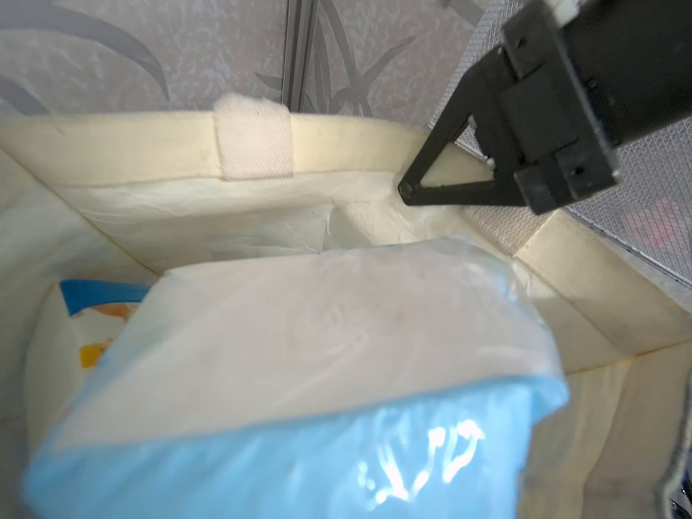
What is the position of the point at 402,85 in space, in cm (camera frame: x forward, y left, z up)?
(46.6, -8.8, 25.9)

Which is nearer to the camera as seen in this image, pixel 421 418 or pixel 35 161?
pixel 421 418

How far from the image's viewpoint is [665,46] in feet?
0.32

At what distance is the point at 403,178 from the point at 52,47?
1.057 ft

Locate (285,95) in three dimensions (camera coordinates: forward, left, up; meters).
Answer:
(0.547, 0.116, 0.292)

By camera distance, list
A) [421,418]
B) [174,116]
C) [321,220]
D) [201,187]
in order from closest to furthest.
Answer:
[421,418]
[174,116]
[201,187]
[321,220]

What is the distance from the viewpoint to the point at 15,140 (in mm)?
105

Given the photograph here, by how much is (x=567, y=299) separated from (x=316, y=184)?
0.15m

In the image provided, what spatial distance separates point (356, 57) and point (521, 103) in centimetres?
44.5

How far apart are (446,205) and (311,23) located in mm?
441

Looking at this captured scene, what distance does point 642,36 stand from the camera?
10.1 cm

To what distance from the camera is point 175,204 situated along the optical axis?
0.15 metres

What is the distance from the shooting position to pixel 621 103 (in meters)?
0.11

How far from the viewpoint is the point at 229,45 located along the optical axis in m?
0.40

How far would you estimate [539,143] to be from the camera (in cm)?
11.2

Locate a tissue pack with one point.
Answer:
(327,359)

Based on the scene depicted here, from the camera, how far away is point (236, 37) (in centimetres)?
39.9

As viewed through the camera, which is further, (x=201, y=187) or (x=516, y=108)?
(x=201, y=187)
